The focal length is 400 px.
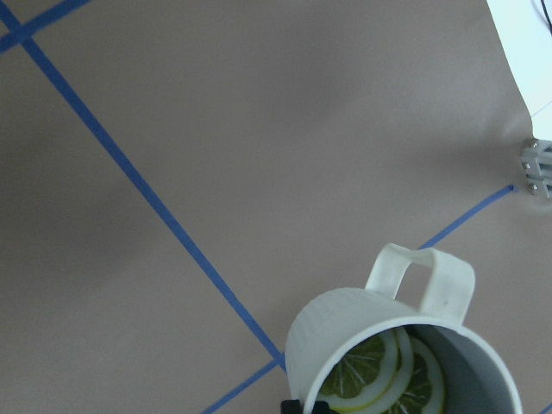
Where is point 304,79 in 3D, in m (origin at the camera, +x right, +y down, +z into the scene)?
(0.028, -0.126, 0.391)

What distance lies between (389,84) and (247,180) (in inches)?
7.10

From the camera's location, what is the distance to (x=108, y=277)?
0.37 metres

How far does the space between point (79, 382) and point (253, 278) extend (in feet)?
0.64

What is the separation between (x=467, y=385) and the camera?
201mm

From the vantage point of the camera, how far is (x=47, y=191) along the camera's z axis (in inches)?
13.52

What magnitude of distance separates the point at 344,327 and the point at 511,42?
1.444ft

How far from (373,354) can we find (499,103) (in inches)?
15.42

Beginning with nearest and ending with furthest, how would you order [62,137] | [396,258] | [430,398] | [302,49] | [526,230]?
[430,398]
[396,258]
[62,137]
[302,49]
[526,230]

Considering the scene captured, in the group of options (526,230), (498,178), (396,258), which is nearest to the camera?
(396,258)

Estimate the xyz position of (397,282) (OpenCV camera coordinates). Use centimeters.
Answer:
(7.4, 4.5, 24.4)

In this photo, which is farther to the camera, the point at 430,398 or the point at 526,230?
the point at 526,230

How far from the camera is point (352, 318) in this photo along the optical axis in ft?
0.59

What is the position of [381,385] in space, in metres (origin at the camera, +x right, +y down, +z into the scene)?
(0.052, 0.087, 0.197)

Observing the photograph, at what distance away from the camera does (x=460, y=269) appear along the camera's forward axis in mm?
200

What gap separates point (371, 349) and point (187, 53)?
288mm

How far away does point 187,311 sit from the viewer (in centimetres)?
40.5

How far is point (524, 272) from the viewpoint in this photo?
53.9 cm

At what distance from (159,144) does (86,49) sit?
9.5 centimetres

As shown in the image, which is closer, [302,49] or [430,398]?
[430,398]

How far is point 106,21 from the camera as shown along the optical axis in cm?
33.0

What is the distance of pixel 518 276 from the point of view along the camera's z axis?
1.762 ft

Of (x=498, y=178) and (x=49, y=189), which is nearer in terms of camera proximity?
(x=49, y=189)
